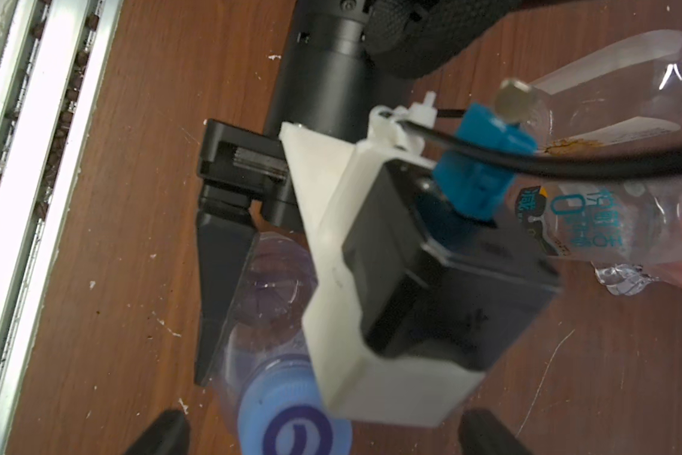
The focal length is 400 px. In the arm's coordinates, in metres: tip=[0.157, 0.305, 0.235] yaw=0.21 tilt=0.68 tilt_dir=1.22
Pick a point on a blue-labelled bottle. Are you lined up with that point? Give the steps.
Blue-labelled bottle: pixel (295, 445)
Spot straight below the gripper: (267, 384)
Gap right in the image ≈ 0.008 m
Gap up in the image ≈ -0.017 m
Image right, in the arm's axes = (cos(yaw), sin(yaw)) = (cos(0.21), sin(0.21)) = (0.978, 0.208)
Image up, in the arm's axes = (-sin(yaw), cos(yaw)) = (-0.208, 0.978)
Move = gap right * image right + gap up * image up = 0.008 * (0.978, 0.208) + (-0.017) * (-0.208, 0.978) = (0.011, -0.015) m
Target = tip + move = (0.157, 0.305) + (0.011, -0.015) = (0.168, 0.290) m
Length of the move = sqrt(0.011^2 + (-0.015)^2) = 0.019 m
Lined up (within 0.02 m)? 0.019 < 0.02, so yes
